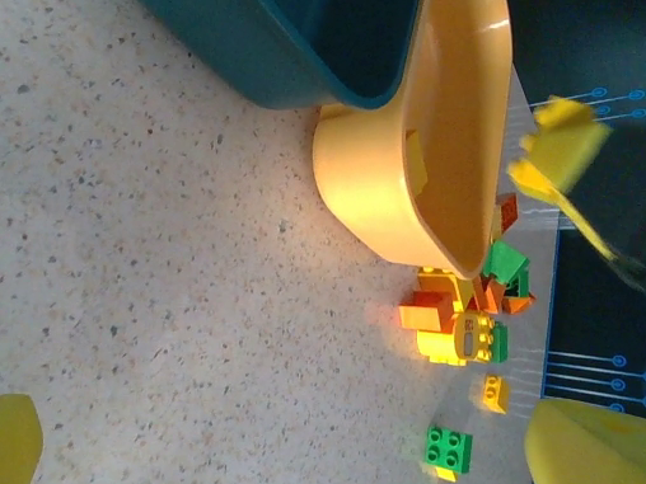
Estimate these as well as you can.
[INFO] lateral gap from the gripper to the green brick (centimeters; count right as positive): 14
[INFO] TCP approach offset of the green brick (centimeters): 22
